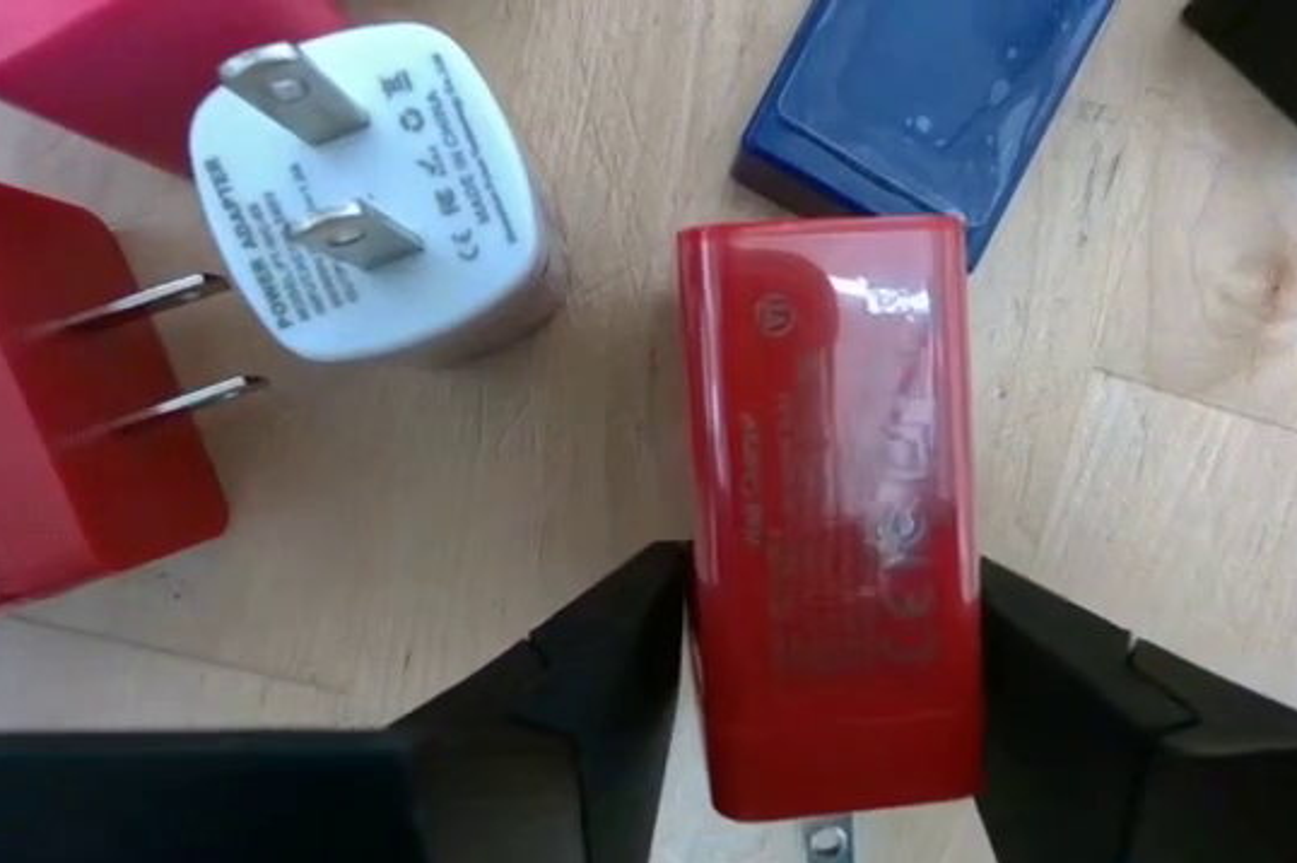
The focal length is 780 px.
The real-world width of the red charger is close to 1.1 in.
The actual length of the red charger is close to 2.3 in.
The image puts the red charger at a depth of 3.0 in.
